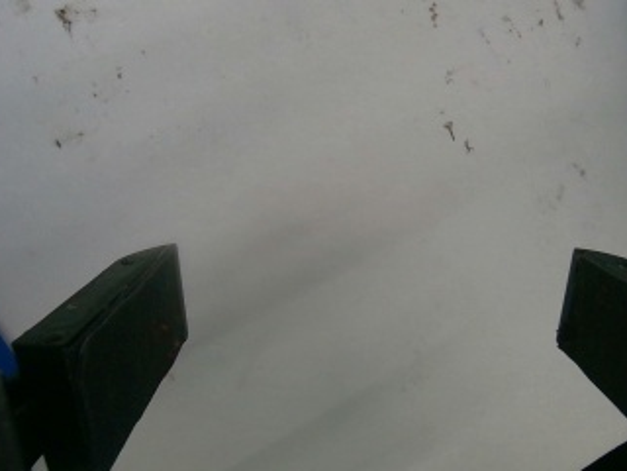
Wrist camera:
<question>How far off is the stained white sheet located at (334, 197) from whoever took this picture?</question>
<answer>The depth is 17.5 cm.</answer>
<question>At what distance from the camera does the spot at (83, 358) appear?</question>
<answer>Around 6.2 cm.</answer>
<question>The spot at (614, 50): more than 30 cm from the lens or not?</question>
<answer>nope</answer>
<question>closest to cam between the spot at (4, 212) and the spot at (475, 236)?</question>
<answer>The spot at (4, 212) is closest.</answer>
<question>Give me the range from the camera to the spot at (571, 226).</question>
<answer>Estimated at 19.9 cm.</answer>
